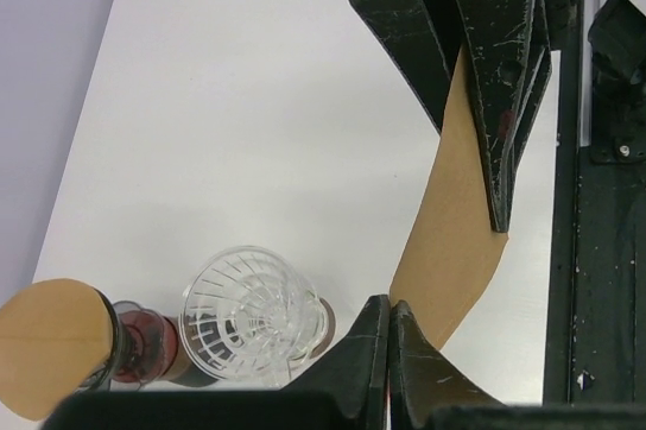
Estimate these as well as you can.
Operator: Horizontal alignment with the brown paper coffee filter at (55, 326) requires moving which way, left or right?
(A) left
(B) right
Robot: (A) left
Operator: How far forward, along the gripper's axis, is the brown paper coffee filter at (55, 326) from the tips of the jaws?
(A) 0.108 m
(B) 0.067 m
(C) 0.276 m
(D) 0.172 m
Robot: (A) 0.108 m
